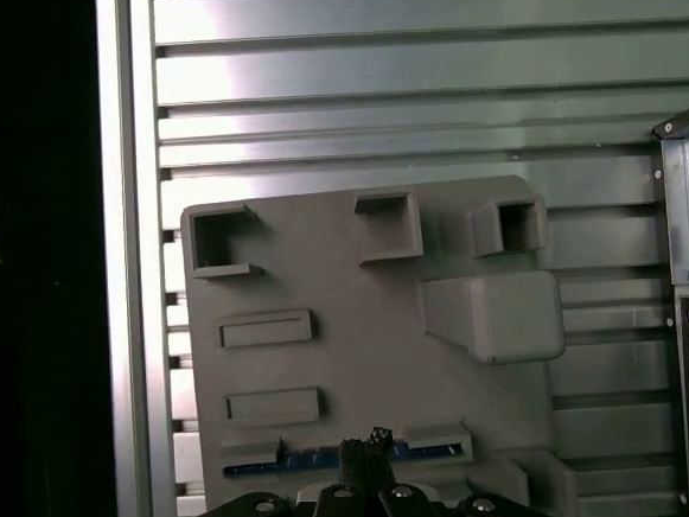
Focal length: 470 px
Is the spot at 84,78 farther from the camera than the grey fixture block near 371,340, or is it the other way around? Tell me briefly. the spot at 84,78
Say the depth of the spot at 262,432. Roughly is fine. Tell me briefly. Roughly 28 centimetres from the viewpoint.
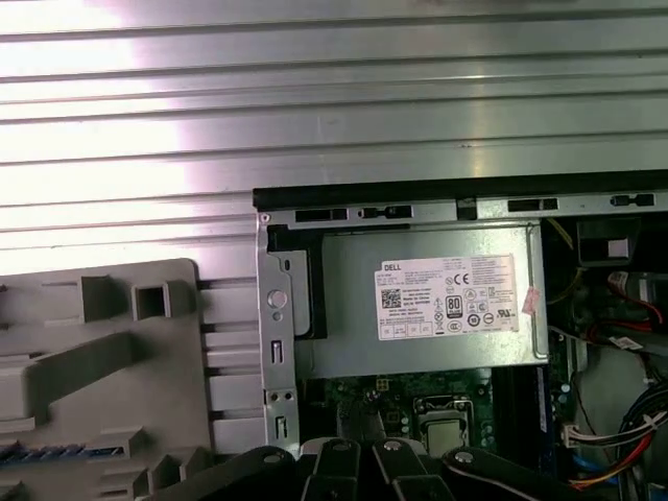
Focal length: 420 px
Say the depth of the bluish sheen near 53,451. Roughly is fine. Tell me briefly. Roughly 35 centimetres from the viewpoint.
